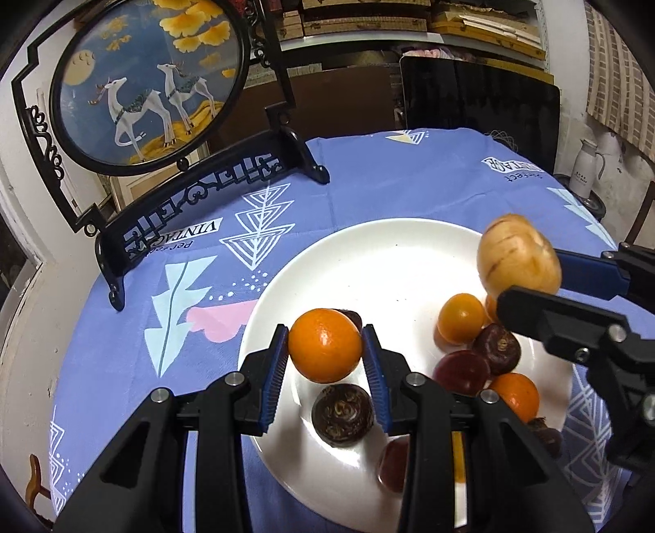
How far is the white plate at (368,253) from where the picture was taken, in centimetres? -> approx. 23.5 centimetres
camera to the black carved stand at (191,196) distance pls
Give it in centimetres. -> approx. 34.2 centimetres
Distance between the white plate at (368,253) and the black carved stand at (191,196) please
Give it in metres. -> approx. 0.288 metres
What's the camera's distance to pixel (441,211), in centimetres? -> approx. 28.8 centimetres
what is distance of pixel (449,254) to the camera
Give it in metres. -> approx. 0.221 metres
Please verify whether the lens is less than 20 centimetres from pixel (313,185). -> no
